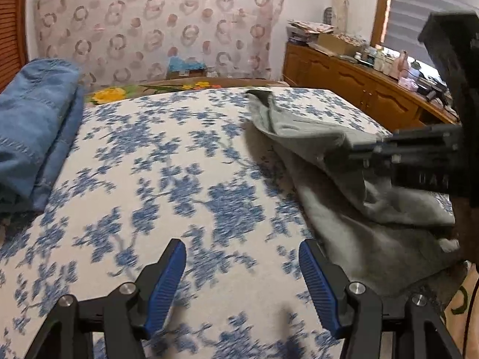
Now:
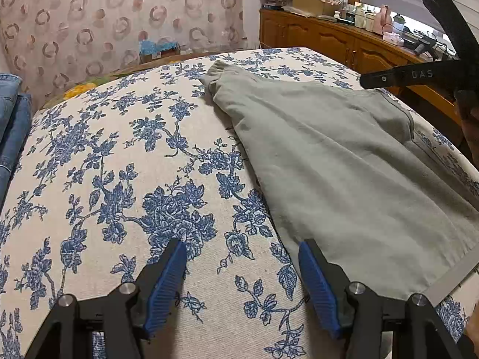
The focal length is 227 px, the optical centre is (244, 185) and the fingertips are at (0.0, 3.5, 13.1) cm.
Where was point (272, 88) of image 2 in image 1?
[301, 123]
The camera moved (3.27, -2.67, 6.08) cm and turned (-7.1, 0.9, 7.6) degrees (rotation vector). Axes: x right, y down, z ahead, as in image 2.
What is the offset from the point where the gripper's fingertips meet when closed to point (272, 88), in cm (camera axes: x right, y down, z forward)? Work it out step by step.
Same point in image 1: (301, 123)
Lens distortion: too large to triangulate
Estimated depth ≈ 23.2 cm
Right of the camera ≈ 3.1 cm
Down from the camera ≈ -10.6 cm
From the fingertips = (right, down, depth) − fingertips = (3.1, -10.6, 23.2) − (0.0, 3.5, 13.1) = (3.1, -14.1, 10.1) cm
Between the fingers? no
